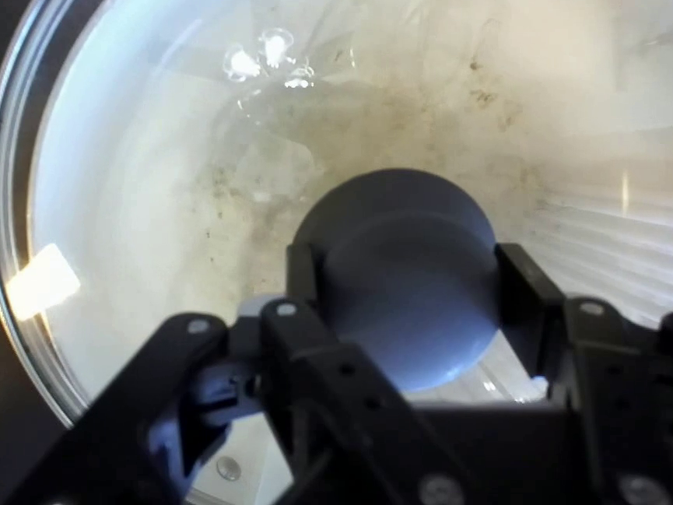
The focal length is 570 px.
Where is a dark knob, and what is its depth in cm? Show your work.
Location: (408, 295)
Edge pixels: (323, 198), (491, 341)
Span in pixels = √((491 - 323)² + (341 - 198)²) = 221 px
Physical span ≈ 6.2 cm
Depth = focal length · physical span / span in pixels = 570 · 6.2 / 221 = 16.0 cm
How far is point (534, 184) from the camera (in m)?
0.27
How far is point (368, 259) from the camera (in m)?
0.15
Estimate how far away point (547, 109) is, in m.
0.26
